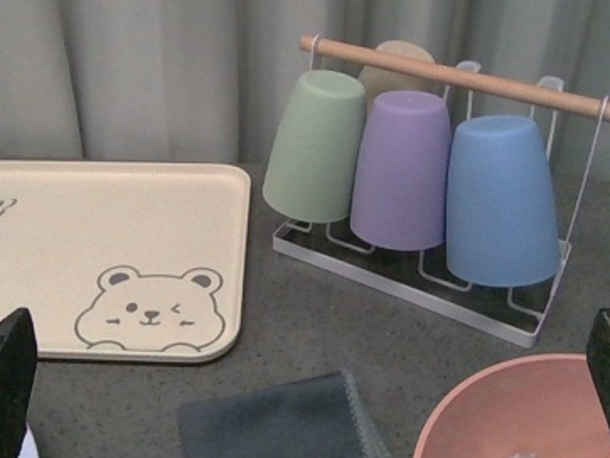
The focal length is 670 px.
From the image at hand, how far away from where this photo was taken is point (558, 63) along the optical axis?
69.3 cm

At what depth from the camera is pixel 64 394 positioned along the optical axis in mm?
464

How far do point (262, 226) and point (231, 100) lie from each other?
6.01 inches

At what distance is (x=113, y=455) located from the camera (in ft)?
1.40

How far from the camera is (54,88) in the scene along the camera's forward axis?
685 millimetres

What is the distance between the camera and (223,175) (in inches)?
27.89

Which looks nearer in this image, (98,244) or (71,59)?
(98,244)

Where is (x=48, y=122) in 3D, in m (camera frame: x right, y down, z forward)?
(-0.282, -0.117, 0.708)

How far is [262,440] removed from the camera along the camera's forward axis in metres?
0.43

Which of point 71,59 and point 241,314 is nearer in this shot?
point 241,314

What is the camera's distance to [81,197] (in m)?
0.67

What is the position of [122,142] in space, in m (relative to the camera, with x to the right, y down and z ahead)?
(-0.205, -0.097, 0.735)

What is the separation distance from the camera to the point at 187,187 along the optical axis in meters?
0.69

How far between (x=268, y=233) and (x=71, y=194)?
0.695 ft

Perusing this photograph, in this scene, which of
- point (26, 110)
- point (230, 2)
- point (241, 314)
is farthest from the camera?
point (26, 110)

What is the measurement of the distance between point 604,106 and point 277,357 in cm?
28.5

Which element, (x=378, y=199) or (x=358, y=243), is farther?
(x=358, y=243)

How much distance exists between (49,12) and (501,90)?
1.444 ft

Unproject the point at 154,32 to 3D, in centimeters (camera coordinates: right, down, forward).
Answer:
(-15.1, -19.6, 64.9)

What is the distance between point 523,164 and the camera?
0.46 meters

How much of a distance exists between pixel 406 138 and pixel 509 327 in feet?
0.55

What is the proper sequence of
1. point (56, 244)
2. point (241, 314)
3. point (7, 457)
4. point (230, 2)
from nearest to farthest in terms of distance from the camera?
point (7, 457)
point (241, 314)
point (56, 244)
point (230, 2)

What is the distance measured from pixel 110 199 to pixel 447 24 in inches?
15.11
